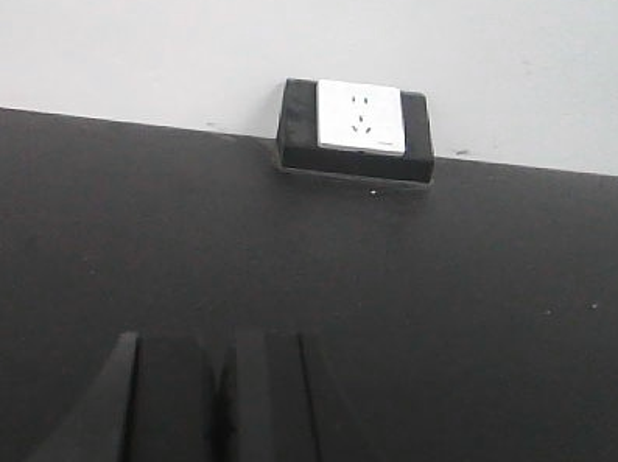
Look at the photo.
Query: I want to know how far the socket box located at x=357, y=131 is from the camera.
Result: Roughly 0.753 m.
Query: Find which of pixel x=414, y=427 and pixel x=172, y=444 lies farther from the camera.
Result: Pixel x=414, y=427.
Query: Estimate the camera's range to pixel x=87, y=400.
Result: Roughly 0.097 m.
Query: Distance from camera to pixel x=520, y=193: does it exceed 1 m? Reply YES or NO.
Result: NO.
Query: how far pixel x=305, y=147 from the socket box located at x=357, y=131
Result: Roughly 0.054 m.
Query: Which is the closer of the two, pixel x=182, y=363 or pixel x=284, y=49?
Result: Pixel x=182, y=363.
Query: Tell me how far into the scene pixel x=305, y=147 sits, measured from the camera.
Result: Roughly 0.738 m.
